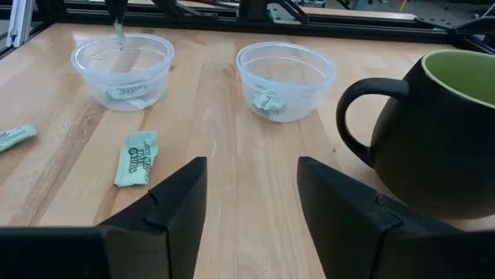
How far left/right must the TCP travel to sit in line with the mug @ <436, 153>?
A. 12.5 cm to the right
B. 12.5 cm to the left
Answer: A.
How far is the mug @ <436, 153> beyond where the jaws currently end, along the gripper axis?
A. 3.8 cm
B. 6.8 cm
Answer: B.
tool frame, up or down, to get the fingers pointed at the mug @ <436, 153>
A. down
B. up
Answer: A.
